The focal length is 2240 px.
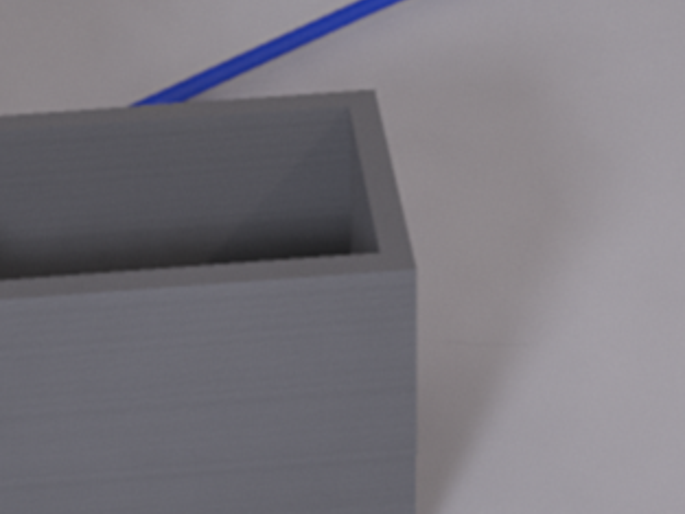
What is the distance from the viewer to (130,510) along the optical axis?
18.05 inches

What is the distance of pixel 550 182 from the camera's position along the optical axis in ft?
1.940

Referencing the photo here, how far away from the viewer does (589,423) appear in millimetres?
510

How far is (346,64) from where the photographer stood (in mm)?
644

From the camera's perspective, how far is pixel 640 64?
64.1cm

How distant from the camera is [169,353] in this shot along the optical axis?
437mm

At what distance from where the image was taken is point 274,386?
444 mm
